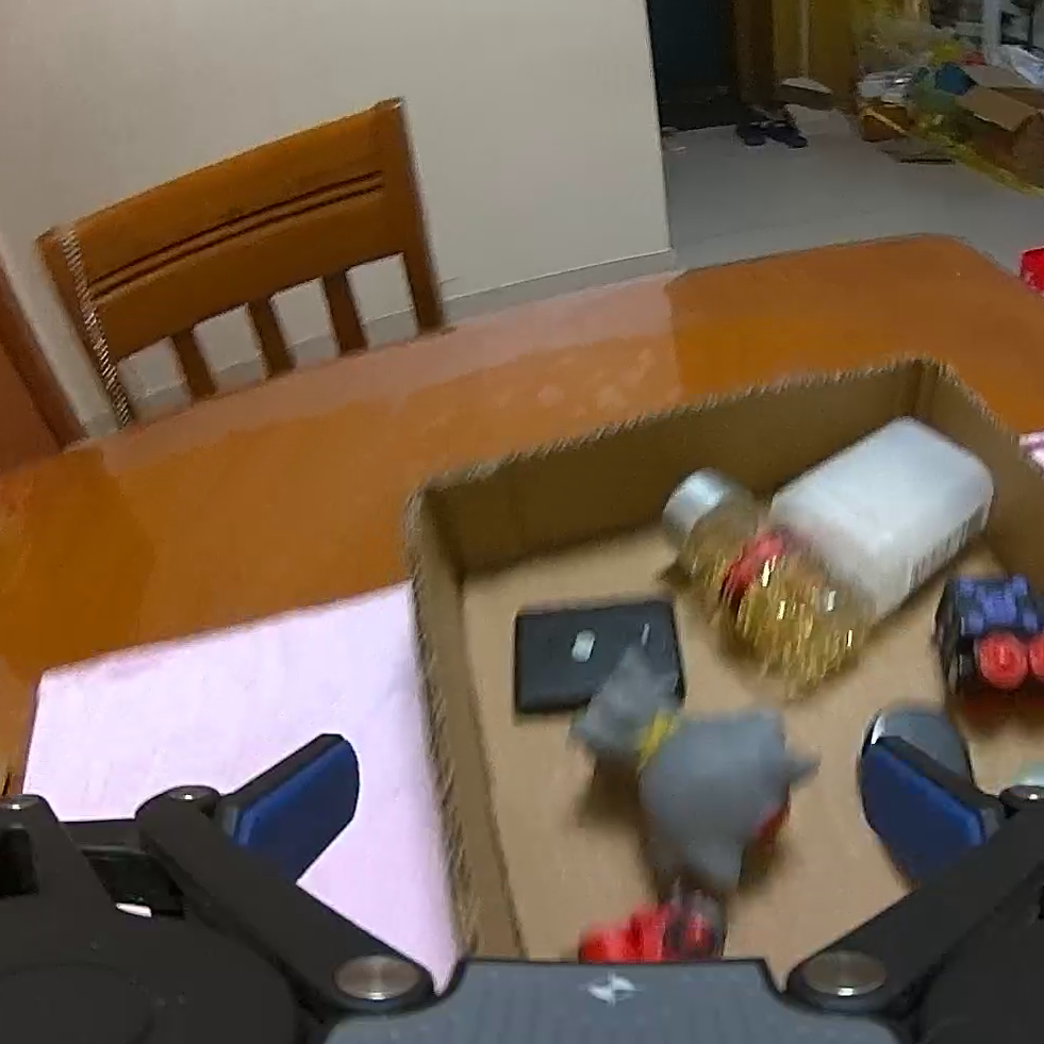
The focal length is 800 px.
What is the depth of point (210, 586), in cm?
39.8
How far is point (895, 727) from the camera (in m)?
0.264
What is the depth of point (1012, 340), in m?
0.484
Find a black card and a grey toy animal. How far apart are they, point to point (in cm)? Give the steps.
Black card: pixel (568, 649), depth ≈ 31.6 cm
Grey toy animal: pixel (716, 779), depth ≈ 23.5 cm
Offset across the image ≈ 5.8 cm
Depth offset = 31.6 - 23.5 = 8.1 cm
Distance = sqrt(offset across the image^2 + depth offset^2) = sqrt(5.8^2 + 8.1^2) = 10.0 cm
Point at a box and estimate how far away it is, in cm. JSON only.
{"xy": [545, 851], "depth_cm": 26.6}
